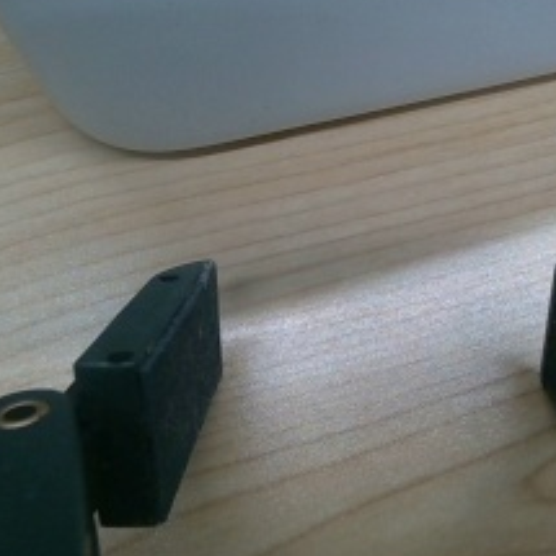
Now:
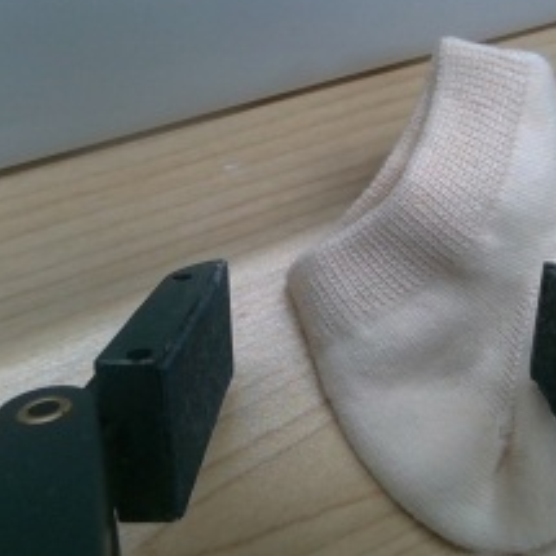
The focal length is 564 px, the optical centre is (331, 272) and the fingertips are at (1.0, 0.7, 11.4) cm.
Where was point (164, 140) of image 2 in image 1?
[493, 101]
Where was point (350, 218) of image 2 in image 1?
out of view
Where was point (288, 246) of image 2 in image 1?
out of view
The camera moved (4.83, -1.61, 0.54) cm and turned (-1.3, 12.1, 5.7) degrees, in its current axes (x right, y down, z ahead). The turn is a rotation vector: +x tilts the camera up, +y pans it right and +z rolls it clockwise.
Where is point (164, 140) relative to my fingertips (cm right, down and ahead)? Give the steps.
Match in image 1: (493, 101)
Lens distortion: small
Without the rotation = (493, 101) rotated by (1.3, -12.1, -5.7) degrees = (353, 84)
Parallax in x = 353 - 164 = 189 px
Pixels from centre = 353 - 331 = 22 px
Depth = (focal length · move right - pixels from centre · move ahead) / parallax = (564 · 4.83 - 22 · 0.54) / 189 = (2724.12 - 11.88) / 189 = 2712.24 / 189 = 14.4 cm
Right of the camera = (x - centre x) · depth / focal length = (164 - 331) · 14.4 / 564 = -4.3 cm
Down from the camera = (y - centre y) · depth / focal length = (140 - 272) · 14.4 / 564 = -3.4 cm
From the fingertips = (right, down, depth) - fingertips = (-4.3, -3.4, 14.4) - (1.0, 0.7, 11.4) = (-5.3, -4.1, 3.0) cm
Would the fingertips close on that exact spot? no
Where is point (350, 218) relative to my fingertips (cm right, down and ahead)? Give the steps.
Match in image 1: out of view, so can't triangulate
Estimated depth ≈ 11.9 cm
Right of the camera = (x - centre x) · depth / focal length = (350 - 331) · 11.9 / 564 = 0.4 cm
Down from the camera = (y - centre y) · depth / focal length = (218 - 272) · 11.9 / 564 = -1.1 cm
From the fingertips = (right, down, depth) - fingertips = (0.4, -1.1, 11.9) - (1.0, 0.7, 11.4) = (-0.6, -1.8, 0.5) cm
Would the fingertips close on that exact spot? maybe
